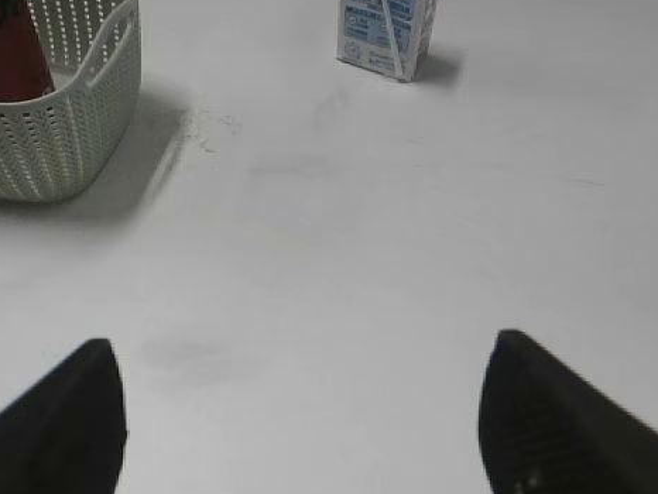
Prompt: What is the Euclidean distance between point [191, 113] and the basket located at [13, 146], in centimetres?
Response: 14.4 centimetres

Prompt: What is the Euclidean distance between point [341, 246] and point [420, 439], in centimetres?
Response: 12.9 centimetres

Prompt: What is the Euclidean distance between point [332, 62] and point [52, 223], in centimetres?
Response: 24.3 centimetres

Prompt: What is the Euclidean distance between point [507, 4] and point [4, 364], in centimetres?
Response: 47.7 centimetres

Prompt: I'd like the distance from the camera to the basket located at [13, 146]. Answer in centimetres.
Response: 38.0 centimetres

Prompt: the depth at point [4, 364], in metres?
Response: 0.370 metres

